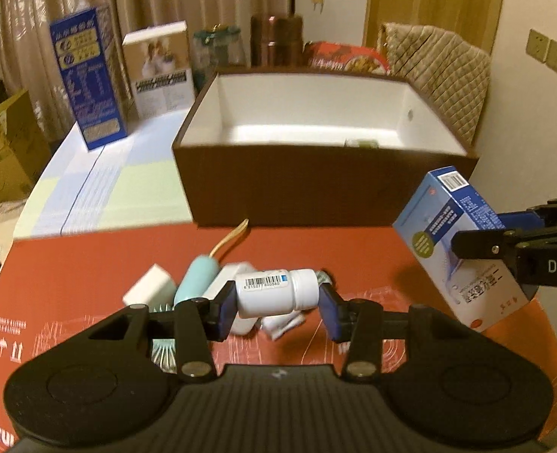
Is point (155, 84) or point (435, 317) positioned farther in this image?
point (155, 84)

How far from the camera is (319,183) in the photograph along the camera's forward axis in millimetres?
289

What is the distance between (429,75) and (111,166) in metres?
0.780

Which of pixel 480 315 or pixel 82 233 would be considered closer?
pixel 480 315

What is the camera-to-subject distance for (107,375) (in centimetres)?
5.1

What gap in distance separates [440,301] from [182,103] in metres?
0.586

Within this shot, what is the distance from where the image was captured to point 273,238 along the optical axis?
336 mm

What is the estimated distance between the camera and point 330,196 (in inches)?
11.91

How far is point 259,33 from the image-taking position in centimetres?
46.1

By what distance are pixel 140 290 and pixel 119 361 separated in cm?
20.6

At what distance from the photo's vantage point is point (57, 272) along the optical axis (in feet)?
0.948

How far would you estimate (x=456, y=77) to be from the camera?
611 millimetres

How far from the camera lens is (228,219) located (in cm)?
33.4

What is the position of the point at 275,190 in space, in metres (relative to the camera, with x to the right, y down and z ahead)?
(-0.003, -0.038, 0.297)

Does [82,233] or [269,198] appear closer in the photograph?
[269,198]

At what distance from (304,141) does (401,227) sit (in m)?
0.295

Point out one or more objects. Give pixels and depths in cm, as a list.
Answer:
- open brown box [287, 191]: 29.9 cm
- white pill bottle [275, 292]: 14.6 cm
- white charger [149, 289]: 24.2 cm
- red mat [79, 282]: 28.3 cm
- mint fan [196, 282]: 26.2 cm

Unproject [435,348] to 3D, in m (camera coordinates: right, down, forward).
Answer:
(0.042, 0.033, 0.062)
